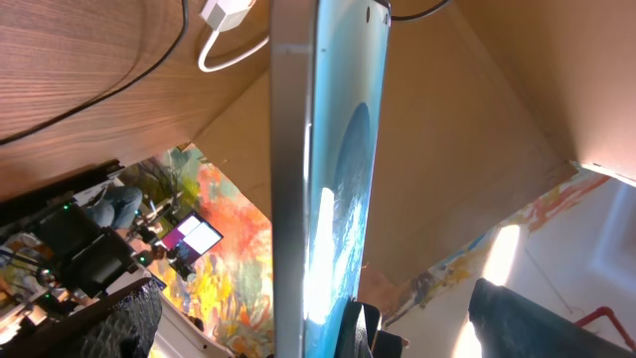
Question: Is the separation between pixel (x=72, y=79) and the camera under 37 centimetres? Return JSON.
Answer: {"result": true}

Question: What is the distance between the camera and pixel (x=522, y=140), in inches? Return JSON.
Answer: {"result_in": 34.4}

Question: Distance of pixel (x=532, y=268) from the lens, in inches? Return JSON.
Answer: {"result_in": 87.9}

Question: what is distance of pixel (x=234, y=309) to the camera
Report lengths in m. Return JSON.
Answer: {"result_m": 2.985}

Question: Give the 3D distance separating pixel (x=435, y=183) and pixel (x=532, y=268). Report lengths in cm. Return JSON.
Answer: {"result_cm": 183.8}

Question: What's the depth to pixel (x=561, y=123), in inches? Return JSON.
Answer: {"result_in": 30.1}

